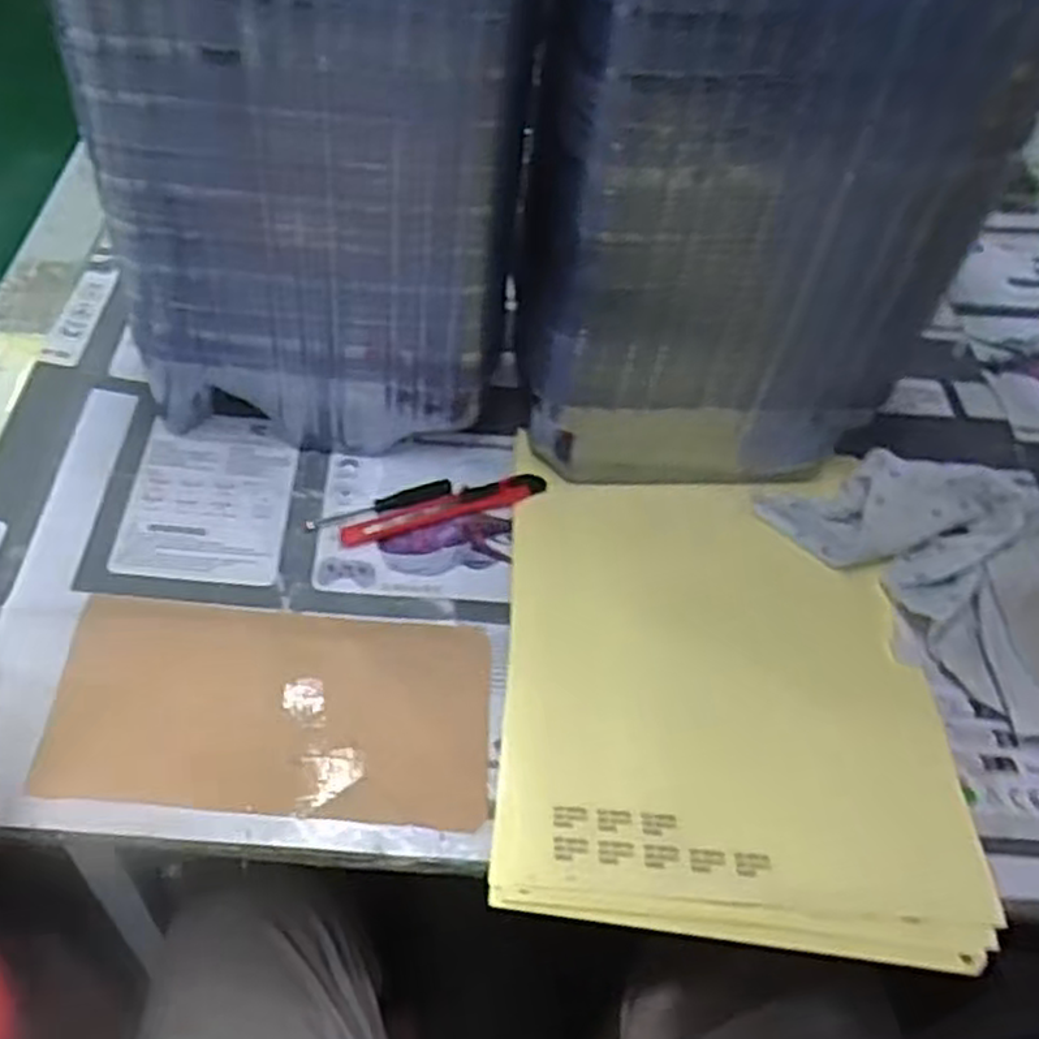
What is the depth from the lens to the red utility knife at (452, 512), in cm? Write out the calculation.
Opposite edges: (339, 538), (546, 482)
Physical span across the view: about 12.1 cm
Apparent span = sqrt((546 - 339)^2 + (538 - 482)^2) = 214 px
Focal length: about 940 px
Distance = focal length * physical span / apparent span = 940 * 12.1 / 214 = 53.1 cm
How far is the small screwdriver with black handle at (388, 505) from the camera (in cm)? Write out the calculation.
Opposite edges: (305, 527), (452, 485)
Physical span across the view: about 8.7 cm
Apparent span = sqrt((452 - 305)^2 + (527 - 485)^2) = 153 px
Distance = focal length * physical span / apparent span = 940 * 8.7 / 153 = 53.5 cm
